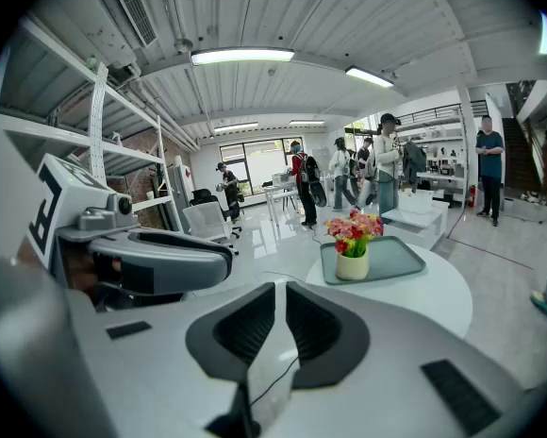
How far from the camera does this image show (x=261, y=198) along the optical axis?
471.6 cm

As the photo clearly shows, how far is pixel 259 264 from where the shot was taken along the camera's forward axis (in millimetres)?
1759

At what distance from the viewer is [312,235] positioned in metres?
2.26

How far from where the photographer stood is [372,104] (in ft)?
9.57

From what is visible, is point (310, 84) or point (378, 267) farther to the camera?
point (310, 84)

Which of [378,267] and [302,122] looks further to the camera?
[302,122]

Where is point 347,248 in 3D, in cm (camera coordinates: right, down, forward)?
(17.4, 7.2, 31.2)

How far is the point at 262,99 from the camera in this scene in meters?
2.68

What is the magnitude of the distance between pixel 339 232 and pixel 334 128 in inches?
216.76

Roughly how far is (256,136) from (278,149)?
2.768 feet

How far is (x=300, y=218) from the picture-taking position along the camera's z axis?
10.032 feet

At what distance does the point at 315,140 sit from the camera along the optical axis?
445.1 centimetres

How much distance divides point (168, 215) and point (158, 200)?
2.772 ft

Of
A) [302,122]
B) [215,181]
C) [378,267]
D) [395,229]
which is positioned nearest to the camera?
[378,267]

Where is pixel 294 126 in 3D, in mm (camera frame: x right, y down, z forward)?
(707, -3160, 4271)

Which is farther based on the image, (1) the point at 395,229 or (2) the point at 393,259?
(1) the point at 395,229

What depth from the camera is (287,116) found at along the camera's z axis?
139.23 inches

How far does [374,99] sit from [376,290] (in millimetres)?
4846

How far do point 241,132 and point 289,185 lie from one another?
302.1cm

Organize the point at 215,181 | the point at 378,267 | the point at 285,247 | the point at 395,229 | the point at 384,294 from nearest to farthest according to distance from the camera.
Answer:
the point at 384,294, the point at 378,267, the point at 395,229, the point at 285,247, the point at 215,181

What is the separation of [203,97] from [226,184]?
1965 millimetres

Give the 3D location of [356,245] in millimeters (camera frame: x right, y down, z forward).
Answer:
(221, 75, 350)

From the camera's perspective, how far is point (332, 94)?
261.9cm
